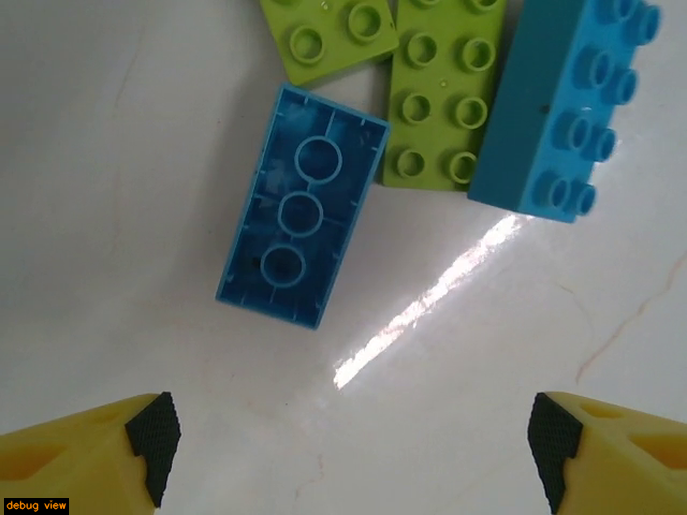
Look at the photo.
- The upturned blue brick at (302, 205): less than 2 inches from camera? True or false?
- false
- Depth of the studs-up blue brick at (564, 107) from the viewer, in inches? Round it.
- 4 inches
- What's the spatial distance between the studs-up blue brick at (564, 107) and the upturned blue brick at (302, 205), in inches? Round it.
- 3 inches
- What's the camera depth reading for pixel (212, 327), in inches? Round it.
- 6 inches
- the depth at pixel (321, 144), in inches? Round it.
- 5 inches
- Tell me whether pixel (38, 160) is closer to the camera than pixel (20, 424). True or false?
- true
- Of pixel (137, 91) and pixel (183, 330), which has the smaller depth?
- pixel (137, 91)
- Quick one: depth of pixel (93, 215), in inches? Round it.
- 5 inches
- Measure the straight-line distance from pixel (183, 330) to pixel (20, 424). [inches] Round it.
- 3 inches
